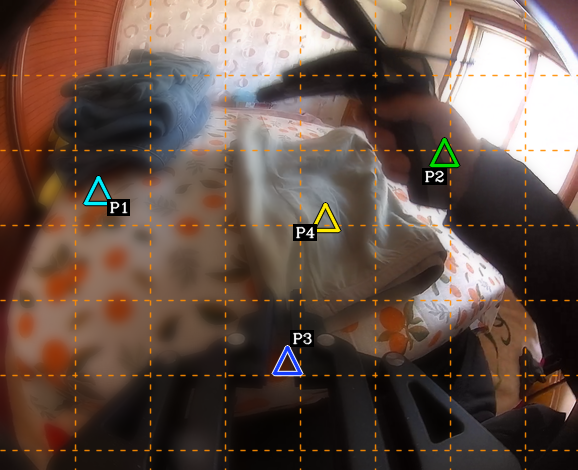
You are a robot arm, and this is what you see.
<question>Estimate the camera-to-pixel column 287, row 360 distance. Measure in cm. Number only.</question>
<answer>11.8</answer>
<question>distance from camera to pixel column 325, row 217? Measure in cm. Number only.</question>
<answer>16.7</answer>
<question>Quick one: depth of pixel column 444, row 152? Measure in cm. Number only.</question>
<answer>11.5</answer>
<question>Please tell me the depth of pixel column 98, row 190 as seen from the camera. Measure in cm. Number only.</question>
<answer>16.6</answer>
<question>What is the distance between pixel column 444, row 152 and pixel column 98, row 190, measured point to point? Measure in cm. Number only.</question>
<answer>30.6</answer>
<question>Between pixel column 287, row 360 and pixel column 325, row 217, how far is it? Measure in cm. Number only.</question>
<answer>10.6</answer>
